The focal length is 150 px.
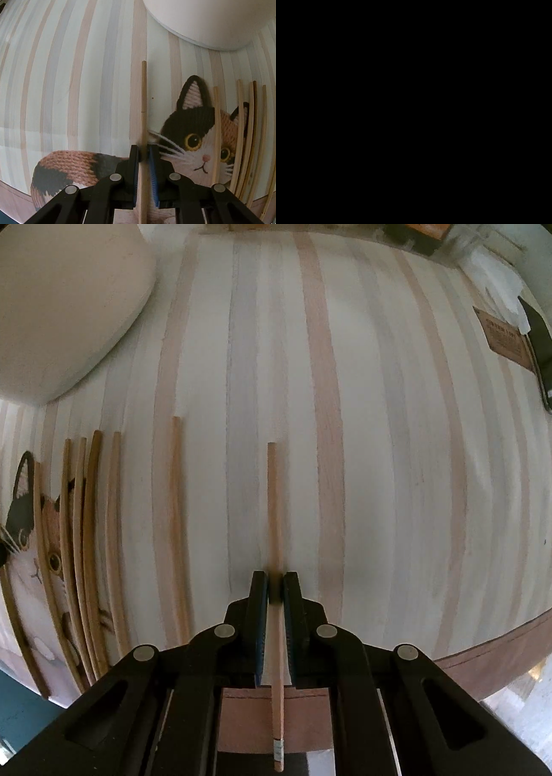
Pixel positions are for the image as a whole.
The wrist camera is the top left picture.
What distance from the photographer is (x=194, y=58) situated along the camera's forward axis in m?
0.137

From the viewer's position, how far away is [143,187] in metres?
0.127

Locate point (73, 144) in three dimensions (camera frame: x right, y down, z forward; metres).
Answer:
(-0.067, 0.033, 0.136)

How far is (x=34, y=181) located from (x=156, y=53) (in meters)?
0.214

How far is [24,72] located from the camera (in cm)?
14.6

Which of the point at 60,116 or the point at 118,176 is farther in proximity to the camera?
the point at 60,116

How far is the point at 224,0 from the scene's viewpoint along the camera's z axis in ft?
0.220

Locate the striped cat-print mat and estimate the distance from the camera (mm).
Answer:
(58, 83), 142 mm

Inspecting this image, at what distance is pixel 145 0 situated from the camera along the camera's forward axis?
5.09 inches

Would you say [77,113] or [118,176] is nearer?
[118,176]

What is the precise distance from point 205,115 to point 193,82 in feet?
0.115

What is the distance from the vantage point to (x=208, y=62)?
0.136 m

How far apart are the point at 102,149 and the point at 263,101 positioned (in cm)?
19.7

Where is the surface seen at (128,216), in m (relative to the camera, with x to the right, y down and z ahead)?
(-0.011, 0.113, 0.127)

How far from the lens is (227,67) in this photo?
13.4 cm

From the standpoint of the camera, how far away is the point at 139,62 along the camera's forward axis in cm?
13.9

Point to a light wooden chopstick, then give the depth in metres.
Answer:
(144,102), 0.135 metres
